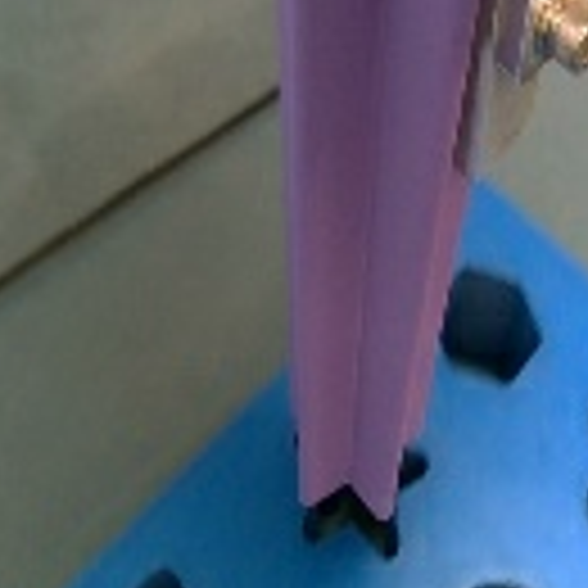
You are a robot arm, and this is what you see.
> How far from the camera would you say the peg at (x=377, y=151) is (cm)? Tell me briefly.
In camera coordinates, the peg at (x=377, y=151) has a depth of 13 cm.
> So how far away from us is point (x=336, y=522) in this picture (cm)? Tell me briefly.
The estimated depth of point (x=336, y=522) from the camera is 24 cm.
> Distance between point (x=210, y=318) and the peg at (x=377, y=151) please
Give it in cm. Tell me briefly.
The direct distance between point (x=210, y=318) and the peg at (x=377, y=151) works out to 21 cm.
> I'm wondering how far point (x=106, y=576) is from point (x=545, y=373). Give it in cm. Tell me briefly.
Point (x=545, y=373) and point (x=106, y=576) are 16 cm apart.
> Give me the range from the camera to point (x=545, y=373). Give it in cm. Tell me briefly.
The camera sees point (x=545, y=373) at a depth of 26 cm.
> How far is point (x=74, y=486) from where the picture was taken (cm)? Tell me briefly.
The distance from the camera to point (x=74, y=486) is 30 cm.
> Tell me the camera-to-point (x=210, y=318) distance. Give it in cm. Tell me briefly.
Point (x=210, y=318) has a depth from the camera of 33 cm.
